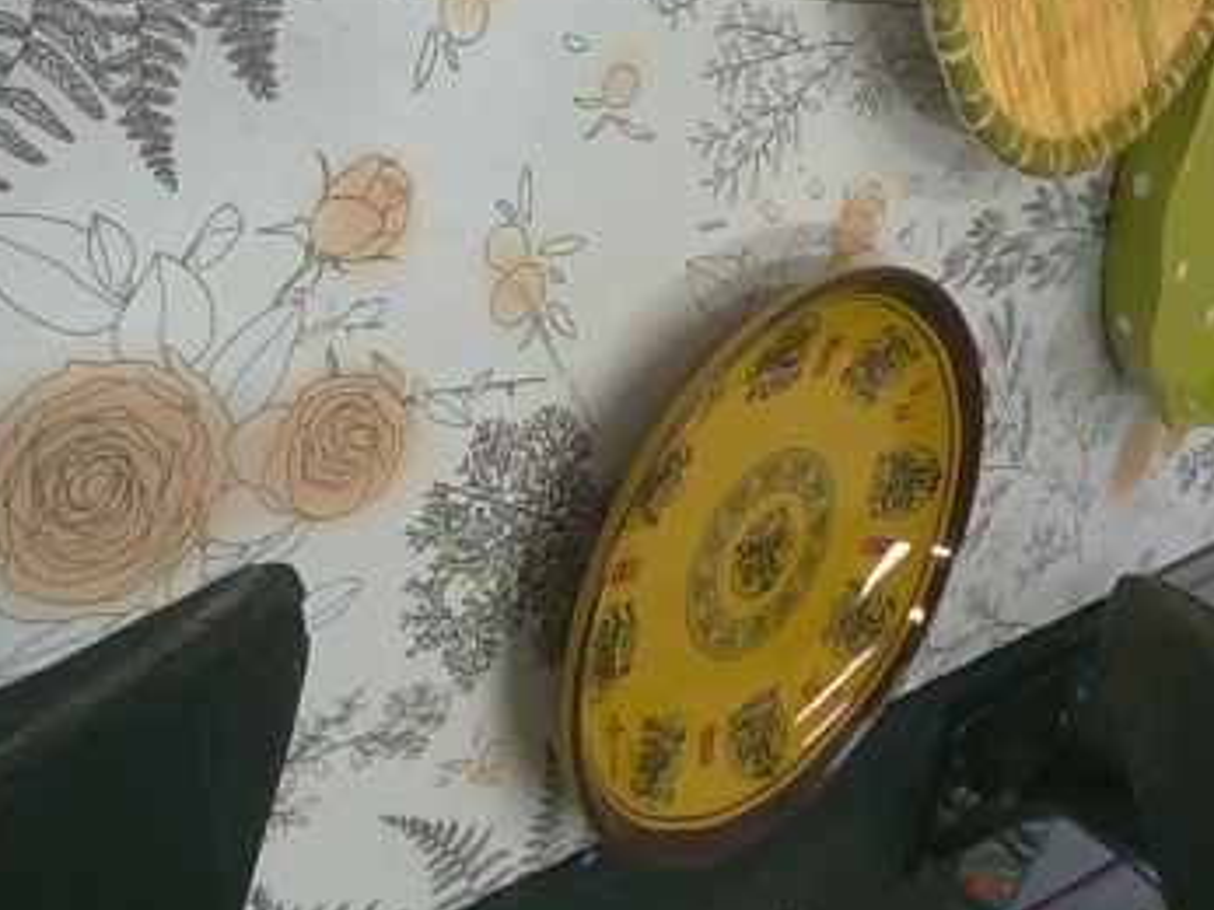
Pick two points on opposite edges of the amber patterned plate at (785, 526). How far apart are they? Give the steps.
Physical span ≈ 14.6 cm
Opposite edges: (617, 844), (923, 282)
Span in the image = √((923 - 617)² + (844 - 282)²) = 640 px
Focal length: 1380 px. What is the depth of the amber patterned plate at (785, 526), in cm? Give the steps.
Depth = focal length × physical span / span in the image = 1380 × 14.6 / 640 = 31.5 cm
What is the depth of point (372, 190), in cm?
21.5
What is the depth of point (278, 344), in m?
0.212
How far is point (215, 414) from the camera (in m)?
0.208
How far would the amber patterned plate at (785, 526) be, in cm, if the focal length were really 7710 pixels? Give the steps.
Depth = focal length × physical span / span in the image = 7710 × 14.6 / 640 = 175.9 cm
